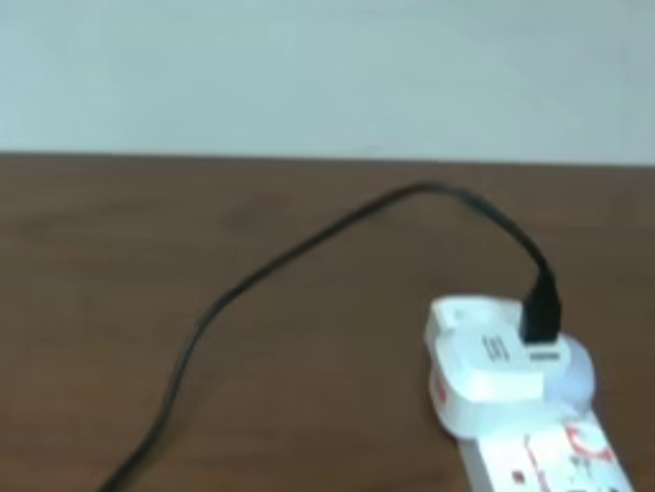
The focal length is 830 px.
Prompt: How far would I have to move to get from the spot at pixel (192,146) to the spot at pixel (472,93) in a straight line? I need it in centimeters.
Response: Roughly 21.5 centimeters.

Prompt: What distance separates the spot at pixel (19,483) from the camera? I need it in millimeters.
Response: Roughly 365 millimeters.

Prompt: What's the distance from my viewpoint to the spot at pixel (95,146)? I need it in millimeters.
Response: Roughly 620 millimeters.

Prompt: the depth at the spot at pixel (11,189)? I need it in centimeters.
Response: Roughly 57.2 centimeters.

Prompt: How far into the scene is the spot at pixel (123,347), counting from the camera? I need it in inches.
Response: Roughly 17.5 inches.

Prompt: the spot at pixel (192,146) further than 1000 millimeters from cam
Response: Nope.

